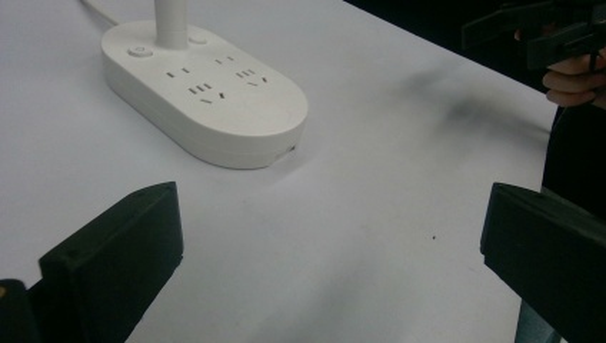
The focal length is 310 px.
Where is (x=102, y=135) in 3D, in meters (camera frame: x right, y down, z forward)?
(-0.132, -0.024, 0.202)

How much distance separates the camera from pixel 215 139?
0.624ft

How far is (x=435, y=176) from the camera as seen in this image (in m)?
0.260

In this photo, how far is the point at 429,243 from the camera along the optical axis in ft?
0.669

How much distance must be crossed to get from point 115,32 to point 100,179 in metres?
0.135

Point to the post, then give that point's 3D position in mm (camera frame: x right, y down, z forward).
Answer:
[172,22], at (-96, -110, 226)

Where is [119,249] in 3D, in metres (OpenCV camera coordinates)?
(-0.037, 0.016, 0.062)

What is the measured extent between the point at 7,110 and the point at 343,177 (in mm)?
226

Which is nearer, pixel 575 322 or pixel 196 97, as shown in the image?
pixel 575 322

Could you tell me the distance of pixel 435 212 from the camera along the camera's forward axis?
227 millimetres

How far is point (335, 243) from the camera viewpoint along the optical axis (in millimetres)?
186

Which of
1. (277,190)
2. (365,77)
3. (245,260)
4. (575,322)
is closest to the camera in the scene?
(575,322)

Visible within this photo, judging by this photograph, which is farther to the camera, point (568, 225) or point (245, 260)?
point (245, 260)

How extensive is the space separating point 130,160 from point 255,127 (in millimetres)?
80

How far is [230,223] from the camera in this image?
178 mm

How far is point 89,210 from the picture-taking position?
162 millimetres

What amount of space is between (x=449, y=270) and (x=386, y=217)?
0.050 meters

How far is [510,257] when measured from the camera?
0.077 meters
